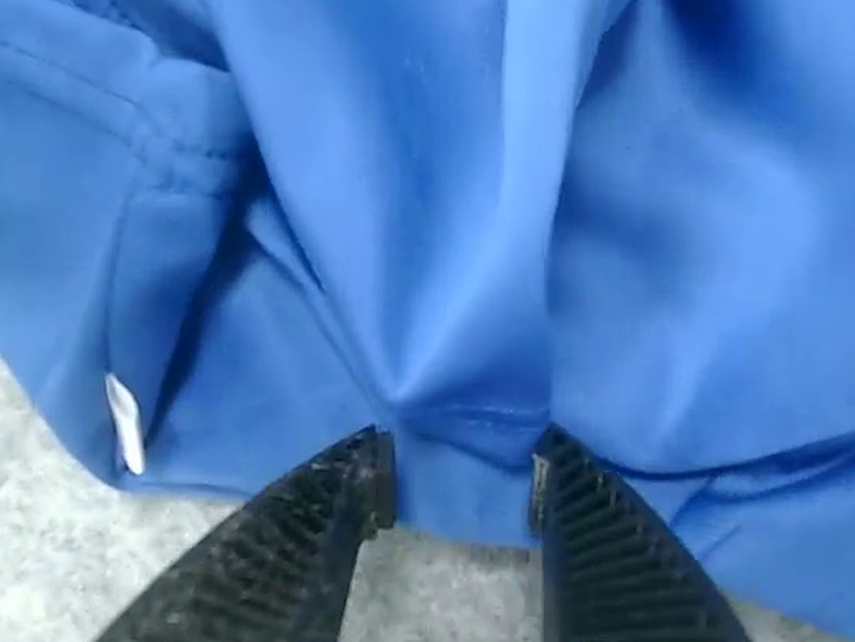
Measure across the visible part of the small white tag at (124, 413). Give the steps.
Real span ~ 2.0 cm
Opposite edges: (118, 379), (137, 473)
Span in pixels = sqrt((137 - 118)**2 + (473 - 379)**2) = 96 px
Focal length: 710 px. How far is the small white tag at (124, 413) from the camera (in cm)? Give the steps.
Distance = focal length * real span / span in pixels = 710 * 2.0 / 96 = 14.8 cm
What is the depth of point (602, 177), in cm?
12.7
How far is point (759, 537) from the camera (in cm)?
12.7
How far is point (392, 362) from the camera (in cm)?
12.7
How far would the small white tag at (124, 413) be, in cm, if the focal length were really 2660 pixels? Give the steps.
Distance = focal length * real span / span in pixels = 2660 * 2.0 / 96 = 55.4 cm
